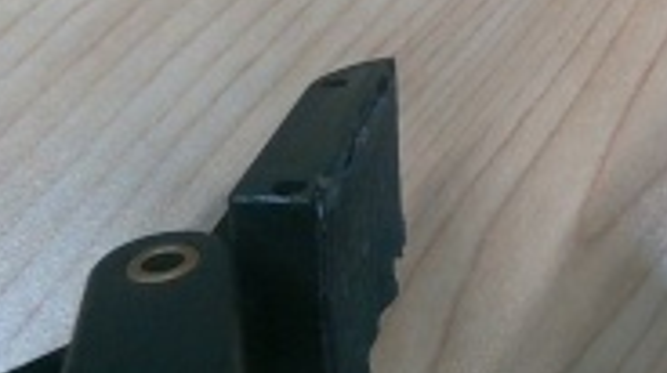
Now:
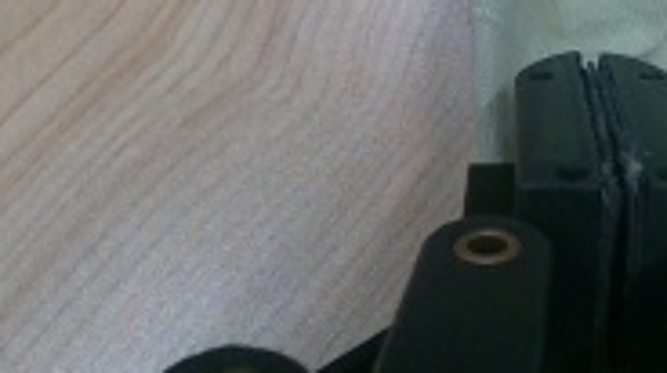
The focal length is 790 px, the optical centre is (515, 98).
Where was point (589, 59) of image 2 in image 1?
out of view
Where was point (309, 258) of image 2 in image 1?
out of view
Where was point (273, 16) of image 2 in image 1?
out of view
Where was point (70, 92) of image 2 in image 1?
out of view
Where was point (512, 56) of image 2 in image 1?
out of view
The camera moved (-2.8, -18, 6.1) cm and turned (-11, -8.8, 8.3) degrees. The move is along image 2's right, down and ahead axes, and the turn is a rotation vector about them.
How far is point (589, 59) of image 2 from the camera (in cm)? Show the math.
Same point in image 1: out of view, so can't triangulate
Depth ≈ 10.2 cm
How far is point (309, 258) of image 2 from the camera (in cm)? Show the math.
Same point in image 1: out of view, so can't triangulate
Depth ≈ 11.0 cm
